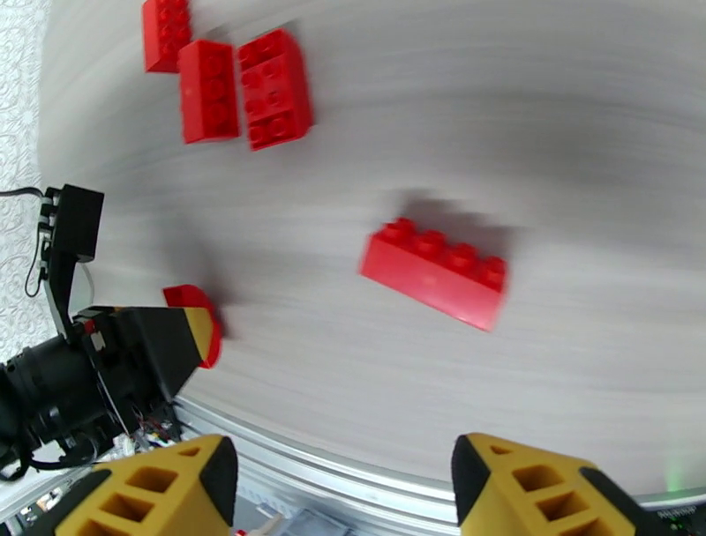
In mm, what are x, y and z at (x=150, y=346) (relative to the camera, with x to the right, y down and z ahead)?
(-113, 42, 186)

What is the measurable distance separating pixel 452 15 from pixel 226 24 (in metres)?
0.147

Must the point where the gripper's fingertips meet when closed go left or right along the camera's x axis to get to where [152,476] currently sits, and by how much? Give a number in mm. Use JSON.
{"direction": "left", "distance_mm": 49}

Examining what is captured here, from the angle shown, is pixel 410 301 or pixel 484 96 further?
pixel 410 301

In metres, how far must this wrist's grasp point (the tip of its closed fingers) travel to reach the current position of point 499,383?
0.122

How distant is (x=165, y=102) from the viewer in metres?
0.236

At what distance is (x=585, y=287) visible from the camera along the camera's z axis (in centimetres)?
14.8

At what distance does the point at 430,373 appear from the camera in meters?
0.200

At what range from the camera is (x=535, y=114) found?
0.137 m

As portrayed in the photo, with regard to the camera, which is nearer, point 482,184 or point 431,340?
point 482,184

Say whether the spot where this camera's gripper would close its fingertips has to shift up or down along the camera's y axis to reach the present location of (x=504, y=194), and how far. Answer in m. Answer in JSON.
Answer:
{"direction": "up", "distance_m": 0.084}

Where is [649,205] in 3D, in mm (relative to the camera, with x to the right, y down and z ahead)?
(136, -30, 122)

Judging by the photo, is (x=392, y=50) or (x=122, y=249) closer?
(x=392, y=50)

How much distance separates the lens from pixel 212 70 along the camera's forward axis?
0.185 metres

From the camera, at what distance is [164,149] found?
0.816 feet

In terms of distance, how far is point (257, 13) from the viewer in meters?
0.181

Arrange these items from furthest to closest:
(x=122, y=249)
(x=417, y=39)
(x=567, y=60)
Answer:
1. (x=122, y=249)
2. (x=417, y=39)
3. (x=567, y=60)

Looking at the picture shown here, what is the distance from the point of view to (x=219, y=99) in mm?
196

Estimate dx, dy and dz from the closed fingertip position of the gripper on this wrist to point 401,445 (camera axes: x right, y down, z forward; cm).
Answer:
(3.2, 6.6, 13.6)

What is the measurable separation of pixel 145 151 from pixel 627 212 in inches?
13.06

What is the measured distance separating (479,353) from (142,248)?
28.7 centimetres

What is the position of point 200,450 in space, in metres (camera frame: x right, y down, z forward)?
(-0.036, 0.044, 0.078)

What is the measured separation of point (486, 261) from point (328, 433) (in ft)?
0.562

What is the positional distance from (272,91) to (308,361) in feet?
0.546

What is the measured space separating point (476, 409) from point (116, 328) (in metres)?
0.209

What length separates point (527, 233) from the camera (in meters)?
0.155

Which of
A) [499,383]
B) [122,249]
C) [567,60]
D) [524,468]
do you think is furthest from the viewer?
[122,249]
